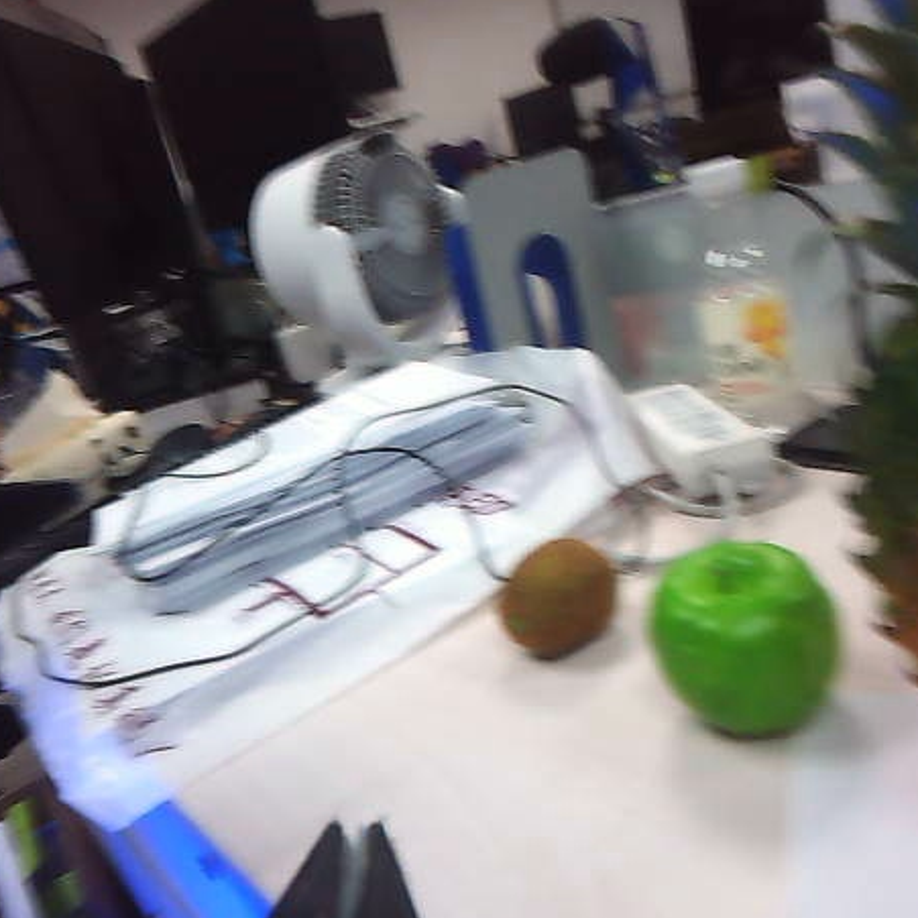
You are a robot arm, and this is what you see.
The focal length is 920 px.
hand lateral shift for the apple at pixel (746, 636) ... right by 12.5cm
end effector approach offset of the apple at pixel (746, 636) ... 22.0cm
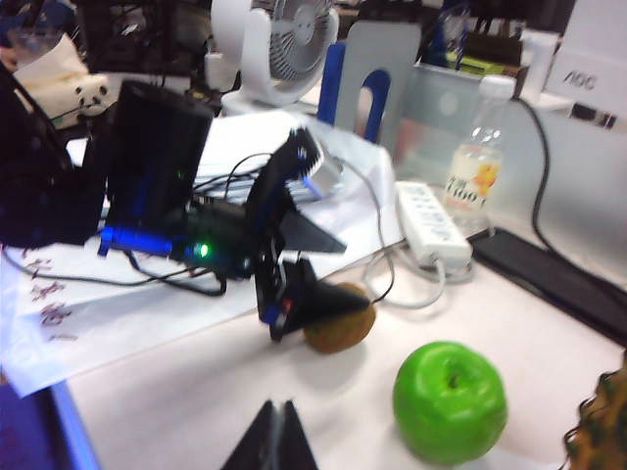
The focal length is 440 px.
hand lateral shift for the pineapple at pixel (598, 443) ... right by 13.7cm
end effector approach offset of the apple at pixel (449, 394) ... 13.7cm
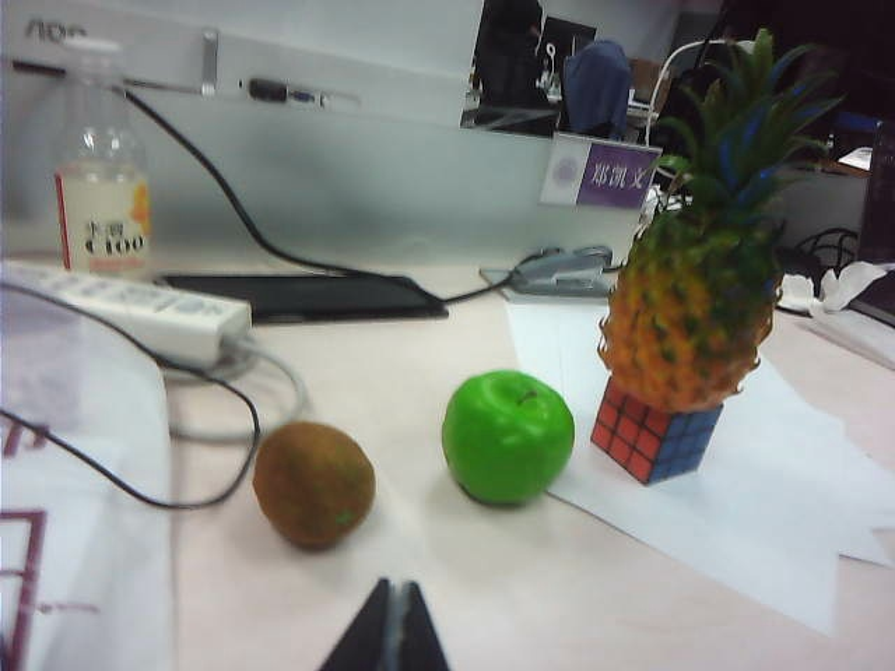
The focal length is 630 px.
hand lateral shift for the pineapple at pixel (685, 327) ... right by 14.1cm
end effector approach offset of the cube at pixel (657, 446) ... 27.2cm
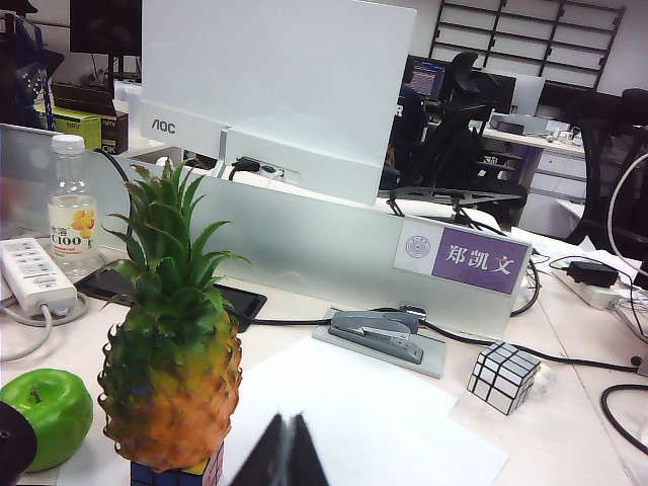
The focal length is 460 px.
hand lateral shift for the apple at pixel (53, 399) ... left by 22.5cm
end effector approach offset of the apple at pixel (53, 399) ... 19.2cm
